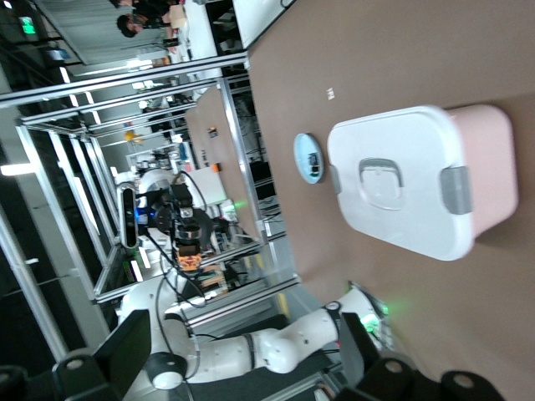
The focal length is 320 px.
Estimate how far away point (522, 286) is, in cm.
54.8
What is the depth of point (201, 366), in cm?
91.7
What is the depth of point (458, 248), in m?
0.459
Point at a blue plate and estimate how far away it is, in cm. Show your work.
Pixel: (307, 152)
Endpoints: (302, 134), (314, 183)
Span in pixels = √((314 − 302)² + (183 − 134)²) = 50 px
Actual span ≈ 18.1 cm
Distance from the camera = focal length × actual span ÷ span in pixels = 320 × 18.1 ÷ 50 = 115.8 cm
